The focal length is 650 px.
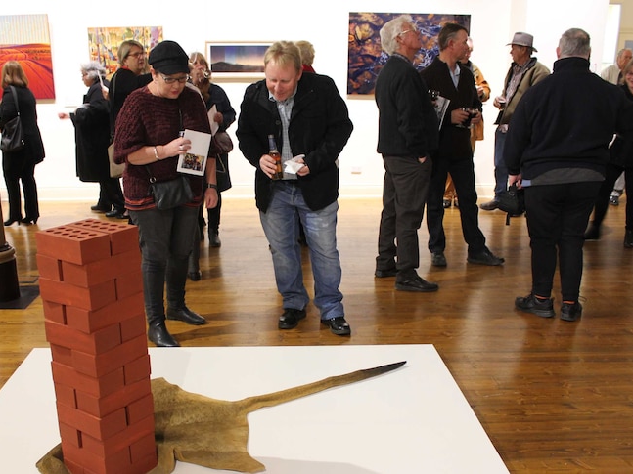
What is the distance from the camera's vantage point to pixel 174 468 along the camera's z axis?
6.83 ft

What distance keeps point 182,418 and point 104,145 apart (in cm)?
446

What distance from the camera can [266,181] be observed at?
11.8ft

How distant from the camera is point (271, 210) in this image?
11.9 ft

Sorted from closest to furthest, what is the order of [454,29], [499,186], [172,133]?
1. [172,133]
2. [454,29]
3. [499,186]

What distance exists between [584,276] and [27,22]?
662 centimetres

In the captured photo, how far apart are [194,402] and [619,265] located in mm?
4047

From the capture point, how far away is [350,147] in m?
8.20

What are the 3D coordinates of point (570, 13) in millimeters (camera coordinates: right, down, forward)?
(2869, -2534, 7554)

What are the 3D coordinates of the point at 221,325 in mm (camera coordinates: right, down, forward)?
(-575, 539, 3920)

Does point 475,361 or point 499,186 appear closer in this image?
point 475,361

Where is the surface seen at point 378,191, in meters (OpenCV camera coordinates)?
(0.77, -0.58, 8.29)

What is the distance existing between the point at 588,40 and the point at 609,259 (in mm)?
2293

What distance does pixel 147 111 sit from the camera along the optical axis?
3.16 meters

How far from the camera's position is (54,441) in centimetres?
225

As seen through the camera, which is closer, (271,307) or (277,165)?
(277,165)

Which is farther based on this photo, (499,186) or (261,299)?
(499,186)

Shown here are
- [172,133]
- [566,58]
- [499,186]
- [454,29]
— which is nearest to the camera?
[172,133]

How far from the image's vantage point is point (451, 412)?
2.51 meters

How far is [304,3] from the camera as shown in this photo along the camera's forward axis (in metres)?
7.72

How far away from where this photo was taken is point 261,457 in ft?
7.17

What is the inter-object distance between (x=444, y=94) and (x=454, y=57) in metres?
0.26

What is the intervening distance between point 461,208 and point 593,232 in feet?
5.53
